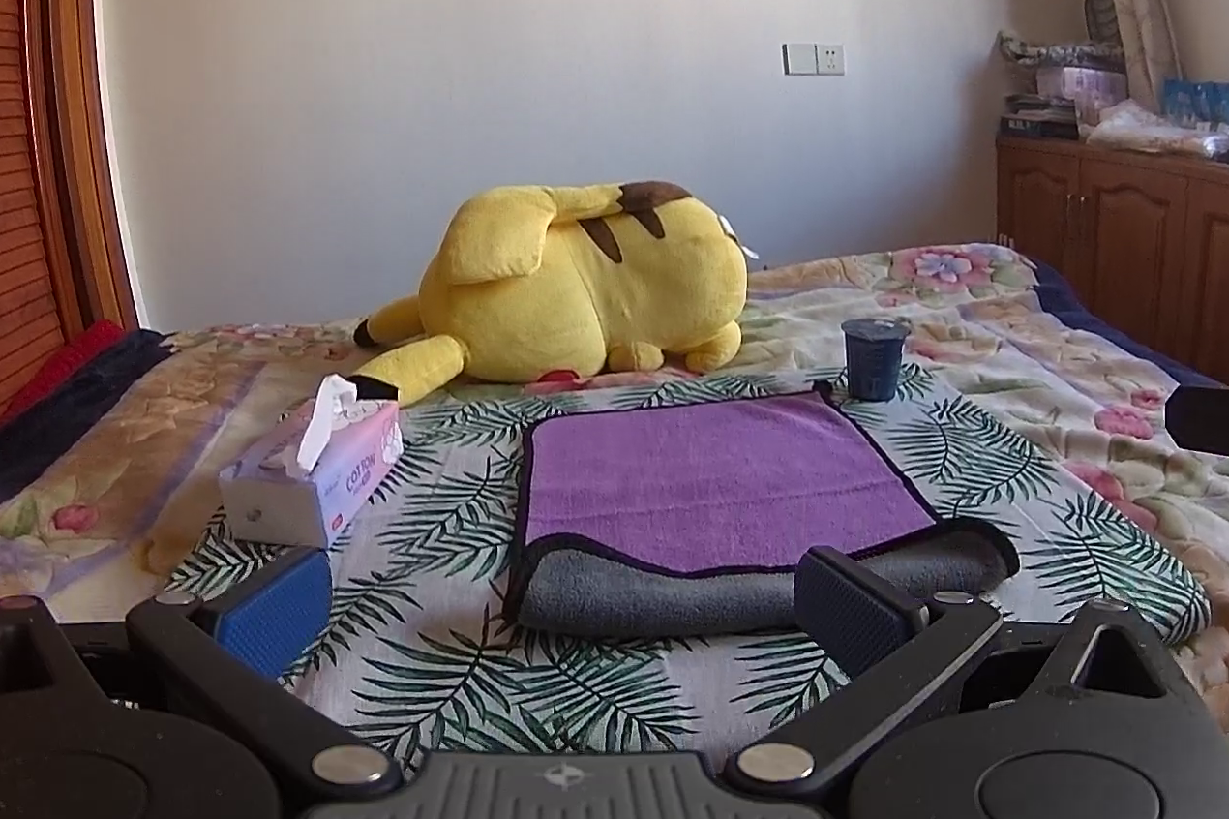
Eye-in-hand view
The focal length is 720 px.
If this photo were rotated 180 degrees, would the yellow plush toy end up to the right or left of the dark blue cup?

right

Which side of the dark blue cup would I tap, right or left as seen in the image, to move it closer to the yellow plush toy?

right

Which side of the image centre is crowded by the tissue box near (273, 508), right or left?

left

